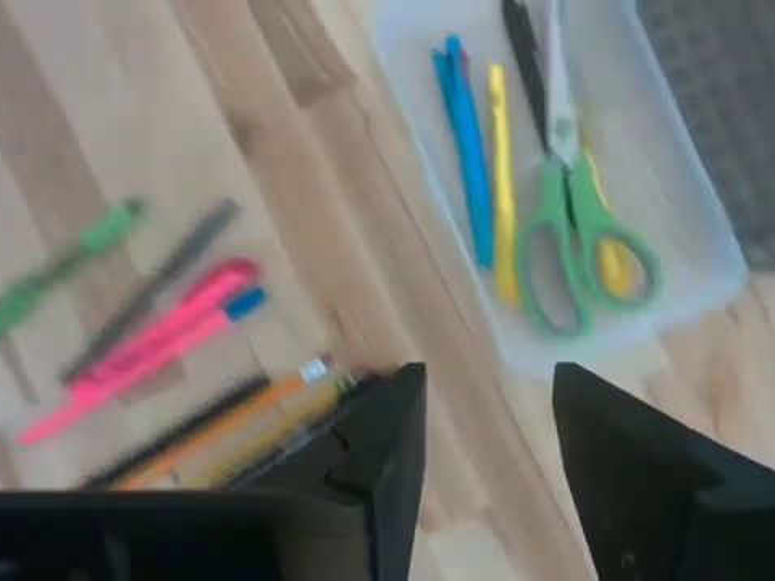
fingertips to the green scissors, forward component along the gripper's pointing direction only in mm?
194 millimeters
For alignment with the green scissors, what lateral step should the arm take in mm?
right: 62 millimeters
